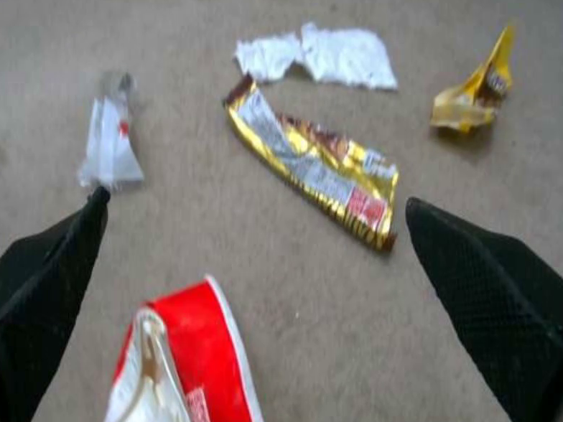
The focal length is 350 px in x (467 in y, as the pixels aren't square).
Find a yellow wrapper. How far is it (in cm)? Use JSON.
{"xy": [347, 178], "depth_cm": 33.7}
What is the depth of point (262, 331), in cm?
24.8
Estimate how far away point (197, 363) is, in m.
0.224
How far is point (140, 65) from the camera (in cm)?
42.6
